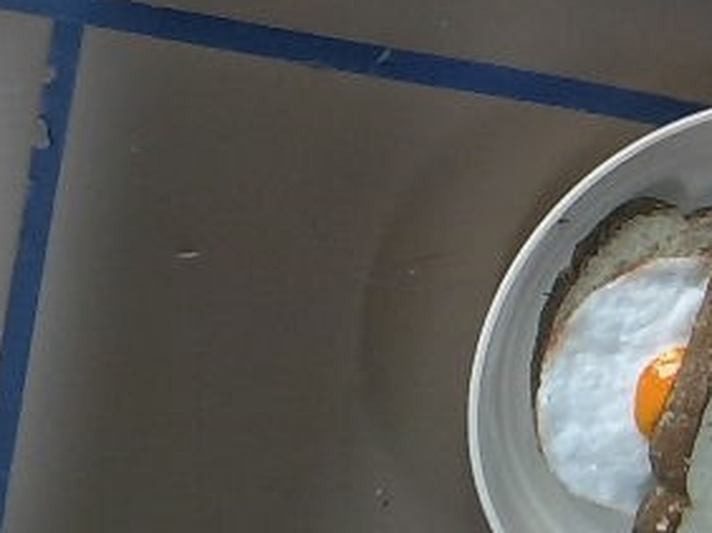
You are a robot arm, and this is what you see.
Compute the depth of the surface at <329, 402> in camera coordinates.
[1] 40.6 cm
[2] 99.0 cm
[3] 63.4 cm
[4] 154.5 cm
[1] 40.6 cm
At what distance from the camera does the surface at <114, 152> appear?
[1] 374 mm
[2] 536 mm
[1] 374 mm
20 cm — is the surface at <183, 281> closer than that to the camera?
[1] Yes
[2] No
[2] No
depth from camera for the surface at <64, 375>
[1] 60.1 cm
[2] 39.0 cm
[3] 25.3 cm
[2] 39.0 cm
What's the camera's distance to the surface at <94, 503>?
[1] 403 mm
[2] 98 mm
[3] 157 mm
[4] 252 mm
[1] 403 mm
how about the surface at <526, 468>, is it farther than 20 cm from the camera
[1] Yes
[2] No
[1] Yes
